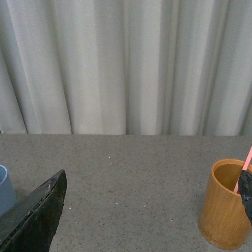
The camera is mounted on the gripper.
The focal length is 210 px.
Query: Which side would I find the bamboo holder at (231,205) on relative to my fingers, left or right?
(a) left
(b) right
Result: b
Query: In the gripper's frame of reference, is the bamboo holder at (231,205) up or down from the jaws' axis, and how much?
(a) down 17.1 cm
(b) up 17.1 cm
Result: a
Query: Ignoring left-right and up-down, how far ahead of the fingers along the gripper's axis is the bamboo holder at (231,205)?
(a) 12.4 cm
(b) 7.6 cm
(c) 20.5 cm
Result: a
